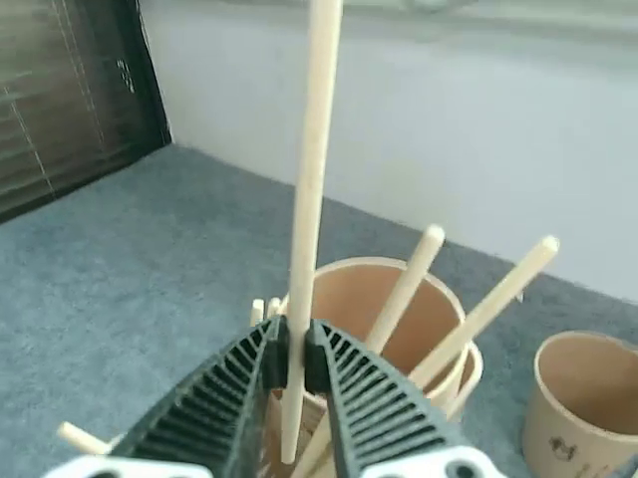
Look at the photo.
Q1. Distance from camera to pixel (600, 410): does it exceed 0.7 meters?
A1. Nope.

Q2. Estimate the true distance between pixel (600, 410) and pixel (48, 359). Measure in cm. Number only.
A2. 44.8

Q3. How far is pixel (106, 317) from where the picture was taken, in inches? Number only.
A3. 17.3

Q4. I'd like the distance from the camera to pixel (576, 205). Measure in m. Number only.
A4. 0.436

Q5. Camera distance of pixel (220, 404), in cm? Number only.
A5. 9.1

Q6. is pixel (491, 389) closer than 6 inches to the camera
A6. Nope.

